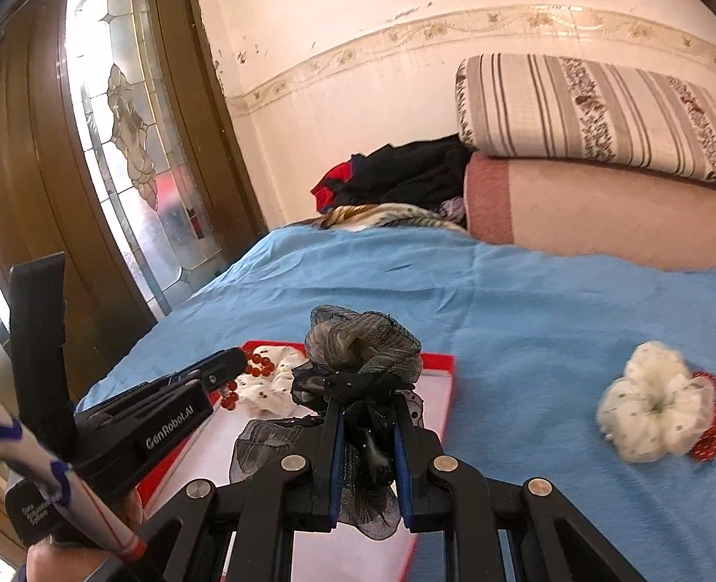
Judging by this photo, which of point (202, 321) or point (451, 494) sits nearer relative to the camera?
point (451, 494)

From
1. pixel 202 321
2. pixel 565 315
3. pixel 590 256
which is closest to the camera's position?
pixel 565 315

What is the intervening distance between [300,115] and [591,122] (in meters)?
0.93

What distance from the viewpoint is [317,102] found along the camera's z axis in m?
0.93

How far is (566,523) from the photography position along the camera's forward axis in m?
0.04

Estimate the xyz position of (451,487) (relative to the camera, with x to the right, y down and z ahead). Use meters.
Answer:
(0.023, 0.047, 0.062)

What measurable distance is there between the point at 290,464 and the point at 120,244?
3.377 ft

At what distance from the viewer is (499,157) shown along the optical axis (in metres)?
0.55

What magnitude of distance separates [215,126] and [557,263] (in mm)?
1198

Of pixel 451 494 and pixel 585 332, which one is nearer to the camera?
pixel 451 494

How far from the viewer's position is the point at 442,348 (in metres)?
0.34

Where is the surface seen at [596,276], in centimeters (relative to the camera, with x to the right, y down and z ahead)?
(37.6, -3.5, 38.7)

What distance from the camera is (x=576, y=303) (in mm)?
335

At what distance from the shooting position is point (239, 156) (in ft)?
3.59

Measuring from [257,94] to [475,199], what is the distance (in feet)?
3.16

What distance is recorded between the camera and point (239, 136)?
107.4 centimetres

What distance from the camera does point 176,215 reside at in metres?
0.93

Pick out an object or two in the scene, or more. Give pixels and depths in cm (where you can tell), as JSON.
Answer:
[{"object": "bracelet", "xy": [258, 365]}, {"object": "white scrunchie", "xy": [652, 407]}, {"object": "grey-and-black gauze hair bow", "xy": [362, 350]}, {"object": "blue bedsheet", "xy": [521, 302], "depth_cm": 37.0}]
